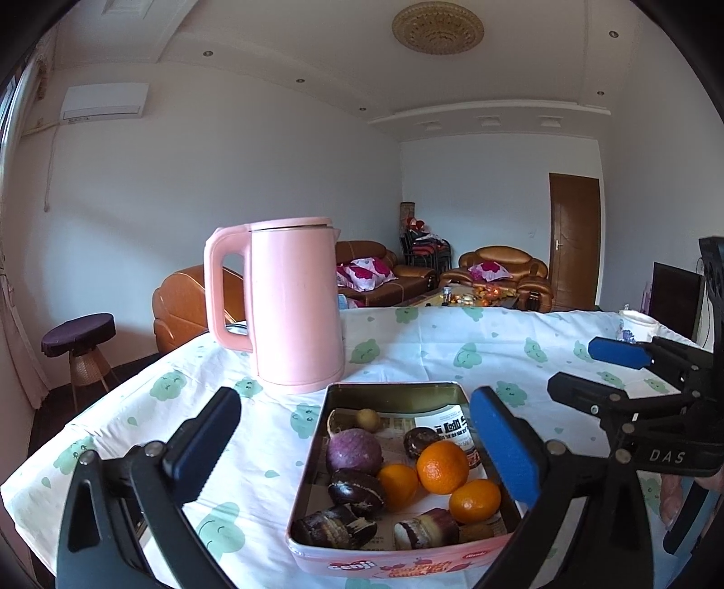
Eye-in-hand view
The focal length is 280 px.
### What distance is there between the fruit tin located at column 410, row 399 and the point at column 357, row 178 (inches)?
153.9in

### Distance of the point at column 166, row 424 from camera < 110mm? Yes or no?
No

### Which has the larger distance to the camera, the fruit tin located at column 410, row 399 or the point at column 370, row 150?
The point at column 370, row 150

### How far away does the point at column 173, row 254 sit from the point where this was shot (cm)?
195.9cm

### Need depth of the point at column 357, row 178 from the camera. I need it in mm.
3666mm

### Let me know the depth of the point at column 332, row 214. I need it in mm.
3389mm

